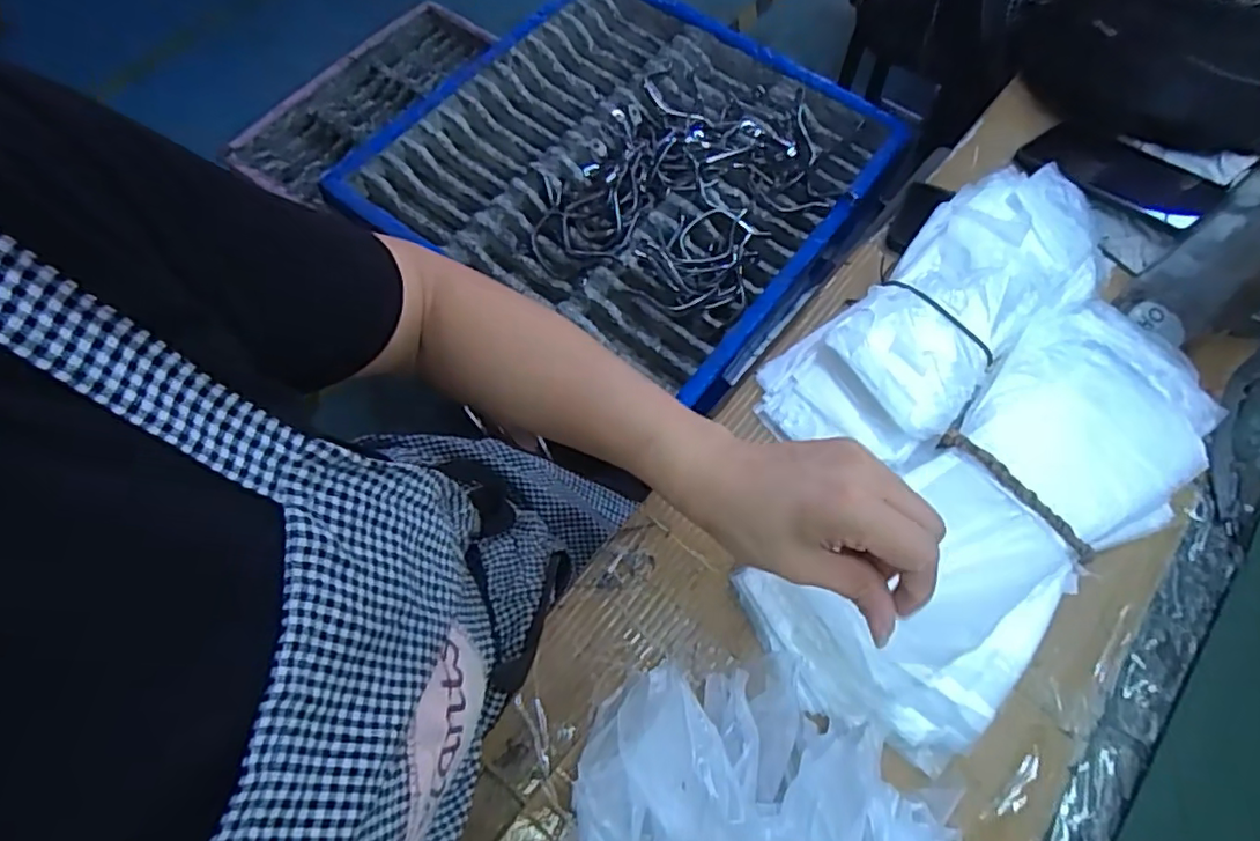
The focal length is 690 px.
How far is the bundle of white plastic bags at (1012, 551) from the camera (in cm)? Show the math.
Endpoints: (803, 701), (1190, 367)
Physical span ~ 34.5 cm
Span in the image = sqrt((1190 - 803)**2 + (701 - 367)**2) = 511 px
Depth = focal length * physical span / span in the image = 690 * 34.5 / 511 = 46.6 cm
